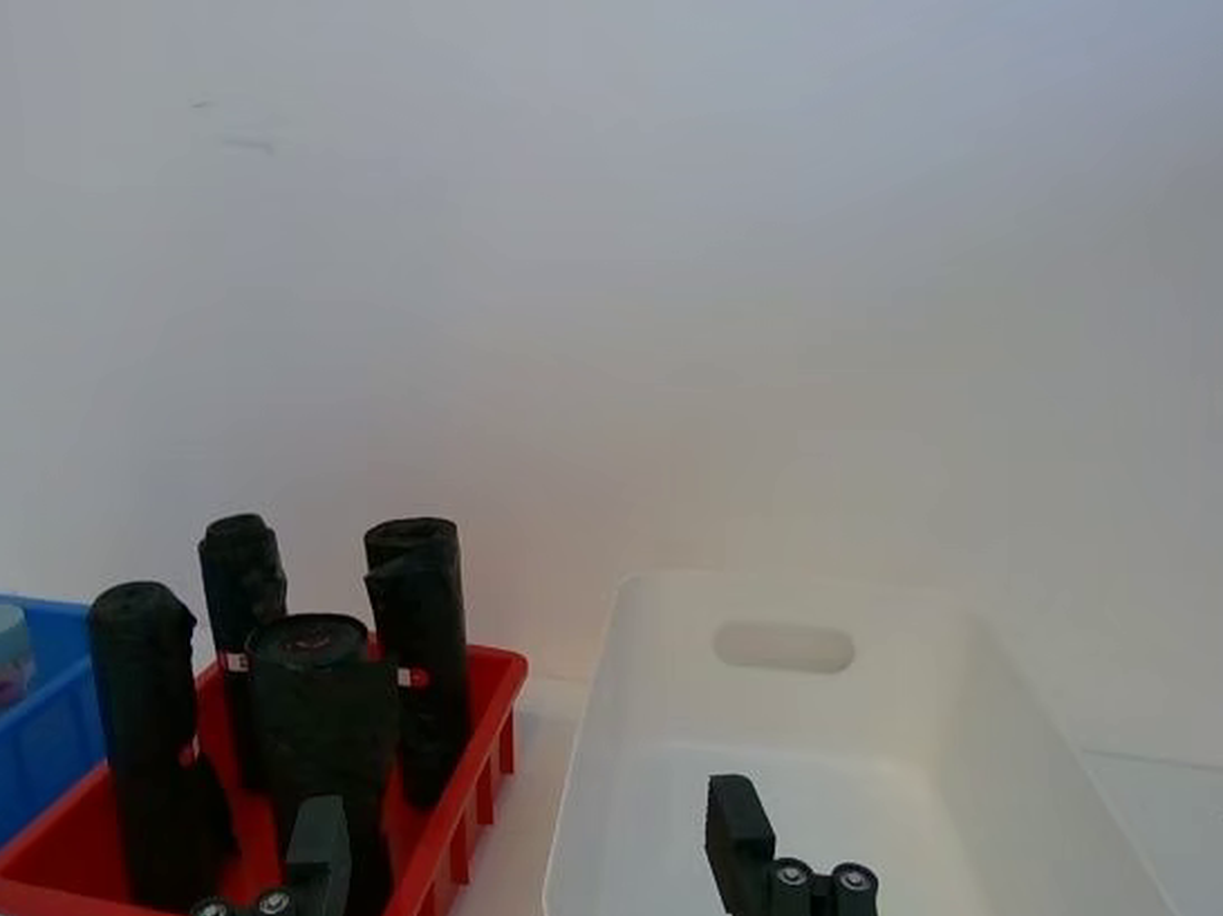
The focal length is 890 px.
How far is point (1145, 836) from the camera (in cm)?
47.0
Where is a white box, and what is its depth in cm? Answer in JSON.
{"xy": [897, 749], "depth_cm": 50.3}
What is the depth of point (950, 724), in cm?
47.3
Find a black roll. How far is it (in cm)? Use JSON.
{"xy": [413, 554], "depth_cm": 42.7}
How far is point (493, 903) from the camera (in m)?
0.43
